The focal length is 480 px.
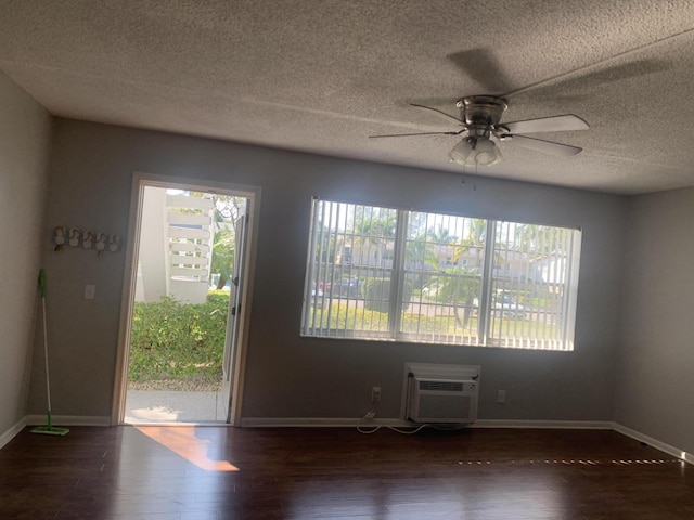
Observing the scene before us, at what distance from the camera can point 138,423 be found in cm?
384

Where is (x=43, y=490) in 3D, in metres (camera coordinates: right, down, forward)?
(-1.69, 1.28, 2.68)

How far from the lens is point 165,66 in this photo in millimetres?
2480

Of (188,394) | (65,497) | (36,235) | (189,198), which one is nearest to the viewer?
(65,497)

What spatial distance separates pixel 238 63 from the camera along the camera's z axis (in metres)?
2.37

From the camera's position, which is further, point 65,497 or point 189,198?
point 189,198

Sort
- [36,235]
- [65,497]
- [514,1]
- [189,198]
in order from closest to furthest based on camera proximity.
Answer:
[514,1]
[65,497]
[36,235]
[189,198]

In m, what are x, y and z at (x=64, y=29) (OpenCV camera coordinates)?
(-1.26, -1.03, 2.15)

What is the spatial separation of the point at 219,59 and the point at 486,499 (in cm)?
296

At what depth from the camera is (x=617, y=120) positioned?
9.07ft

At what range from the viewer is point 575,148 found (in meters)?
2.54

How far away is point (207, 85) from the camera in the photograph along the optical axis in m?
2.68

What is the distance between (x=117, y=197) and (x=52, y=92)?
913mm

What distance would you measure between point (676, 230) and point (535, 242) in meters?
1.19

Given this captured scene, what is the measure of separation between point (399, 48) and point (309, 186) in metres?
2.11

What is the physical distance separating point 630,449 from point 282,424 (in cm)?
302

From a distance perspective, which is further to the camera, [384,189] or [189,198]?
[189,198]

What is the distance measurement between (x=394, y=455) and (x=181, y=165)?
279 centimetres

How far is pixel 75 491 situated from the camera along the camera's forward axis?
106 inches

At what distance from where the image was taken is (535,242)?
4.65 meters

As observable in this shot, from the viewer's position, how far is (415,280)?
4.35m

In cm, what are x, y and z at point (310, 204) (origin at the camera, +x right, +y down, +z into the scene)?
(-31, -48, 410)

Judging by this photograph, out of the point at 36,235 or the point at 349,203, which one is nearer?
the point at 36,235
